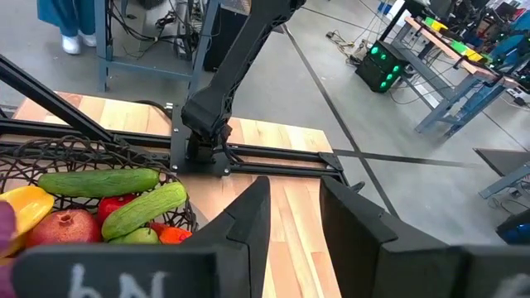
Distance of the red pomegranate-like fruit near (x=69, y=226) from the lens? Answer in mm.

326 millimeters from the camera.

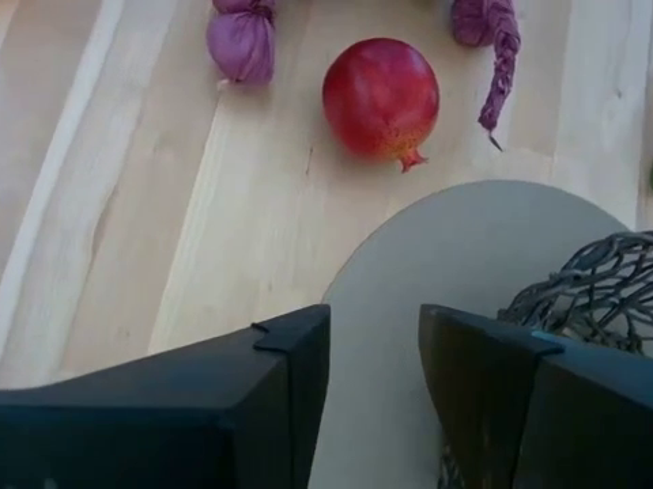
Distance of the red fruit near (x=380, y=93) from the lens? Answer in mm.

274 millimeters from the camera.

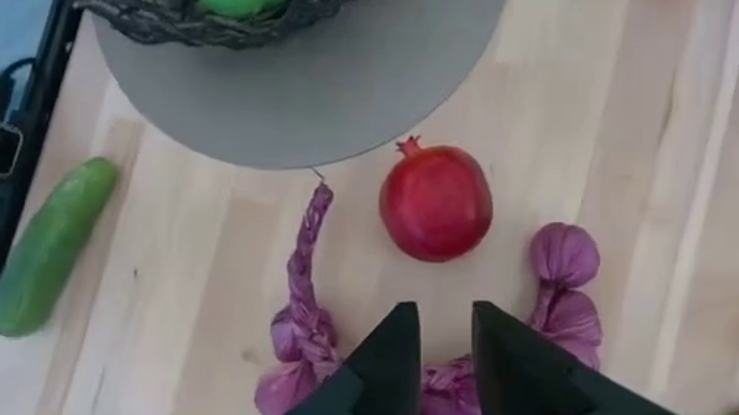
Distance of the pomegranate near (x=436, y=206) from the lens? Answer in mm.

309 millimeters from the camera.

